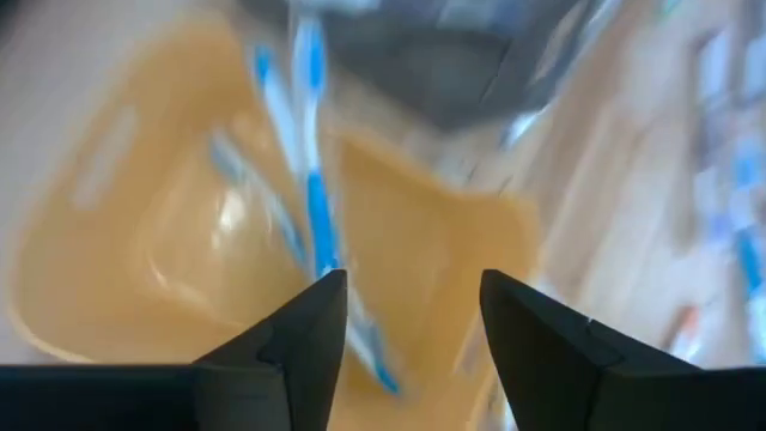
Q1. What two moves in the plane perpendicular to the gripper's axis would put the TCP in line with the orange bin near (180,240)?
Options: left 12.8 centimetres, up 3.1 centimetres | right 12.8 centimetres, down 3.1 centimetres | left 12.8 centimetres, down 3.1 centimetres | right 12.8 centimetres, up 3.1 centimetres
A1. left 12.8 centimetres, down 3.1 centimetres

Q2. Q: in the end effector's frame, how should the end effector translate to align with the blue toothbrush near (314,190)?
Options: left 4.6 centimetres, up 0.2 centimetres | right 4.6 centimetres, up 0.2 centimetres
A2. left 4.6 centimetres, up 0.2 centimetres

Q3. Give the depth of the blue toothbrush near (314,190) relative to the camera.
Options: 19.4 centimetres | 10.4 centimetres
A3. 19.4 centimetres

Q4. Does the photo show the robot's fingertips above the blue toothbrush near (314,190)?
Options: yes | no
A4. no

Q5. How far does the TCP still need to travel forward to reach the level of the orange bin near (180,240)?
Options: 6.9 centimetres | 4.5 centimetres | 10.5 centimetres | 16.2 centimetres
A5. 10.5 centimetres

